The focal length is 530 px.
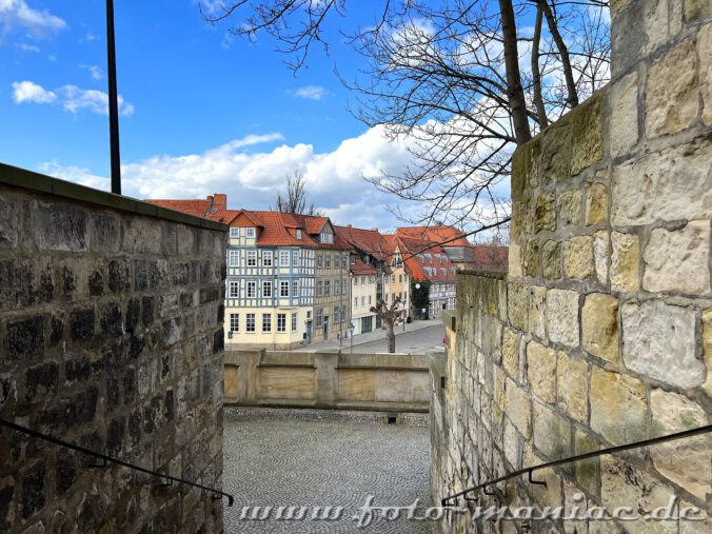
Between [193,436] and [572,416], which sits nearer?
[572,416]

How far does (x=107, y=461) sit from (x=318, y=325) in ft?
99.7

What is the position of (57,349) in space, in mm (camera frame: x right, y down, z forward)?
(-1124, 309, 2006)

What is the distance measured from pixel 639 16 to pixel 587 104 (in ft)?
1.24

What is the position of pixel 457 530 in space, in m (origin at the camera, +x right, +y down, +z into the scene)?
(0.80, 2.08, 4.21)

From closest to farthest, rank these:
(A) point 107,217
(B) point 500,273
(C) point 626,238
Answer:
(C) point 626,238 < (A) point 107,217 < (B) point 500,273

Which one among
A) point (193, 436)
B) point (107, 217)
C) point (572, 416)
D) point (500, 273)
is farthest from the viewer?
point (193, 436)

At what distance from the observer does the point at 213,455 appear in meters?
4.01

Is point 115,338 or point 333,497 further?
point 333,497

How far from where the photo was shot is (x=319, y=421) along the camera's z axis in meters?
9.08

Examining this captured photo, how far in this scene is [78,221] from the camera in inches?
84.7

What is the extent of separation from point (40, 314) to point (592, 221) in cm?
195

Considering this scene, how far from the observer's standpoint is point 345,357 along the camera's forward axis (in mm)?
9117

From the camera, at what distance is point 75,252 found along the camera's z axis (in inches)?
83.4

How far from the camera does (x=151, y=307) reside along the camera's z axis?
283cm

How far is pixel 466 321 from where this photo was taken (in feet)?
13.3

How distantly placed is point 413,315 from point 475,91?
3876cm

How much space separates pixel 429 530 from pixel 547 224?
15.3 ft

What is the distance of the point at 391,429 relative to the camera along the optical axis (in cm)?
879

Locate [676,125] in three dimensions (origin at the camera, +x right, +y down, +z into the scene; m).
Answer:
(0.80, -0.35, 1.34)

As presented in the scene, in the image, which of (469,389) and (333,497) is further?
(333,497)

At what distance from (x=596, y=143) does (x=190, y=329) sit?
2.63 meters

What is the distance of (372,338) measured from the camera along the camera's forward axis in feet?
115
